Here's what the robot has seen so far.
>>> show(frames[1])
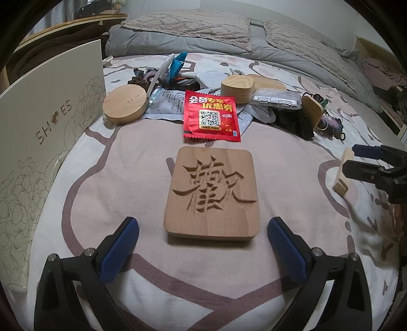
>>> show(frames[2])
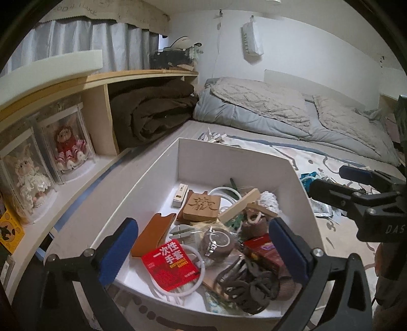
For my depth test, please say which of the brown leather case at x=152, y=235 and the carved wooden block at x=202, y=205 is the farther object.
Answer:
The carved wooden block
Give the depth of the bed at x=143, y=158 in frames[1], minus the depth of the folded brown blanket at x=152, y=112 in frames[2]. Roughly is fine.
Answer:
-14 inches
